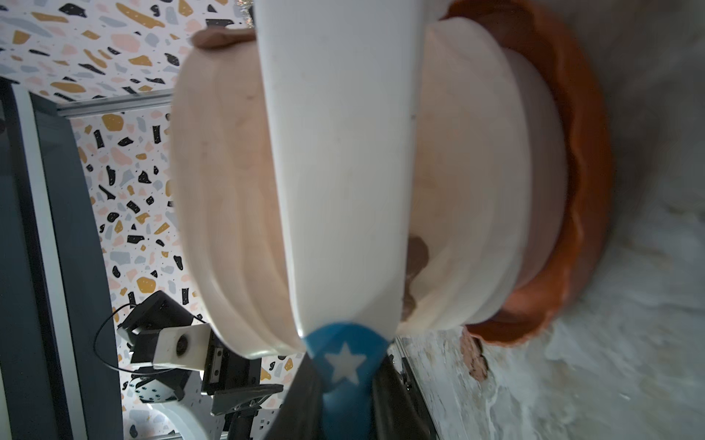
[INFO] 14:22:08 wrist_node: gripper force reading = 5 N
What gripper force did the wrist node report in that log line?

The wrist node reported a gripper force of 5 N.

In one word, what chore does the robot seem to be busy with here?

Cleaning

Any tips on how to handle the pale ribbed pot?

Gently, with a steady grip

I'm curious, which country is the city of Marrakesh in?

Morocco

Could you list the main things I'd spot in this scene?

Pot, saucer, white-handled tool, marbled table, robot gripper

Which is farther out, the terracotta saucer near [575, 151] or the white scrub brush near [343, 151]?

the terracotta saucer

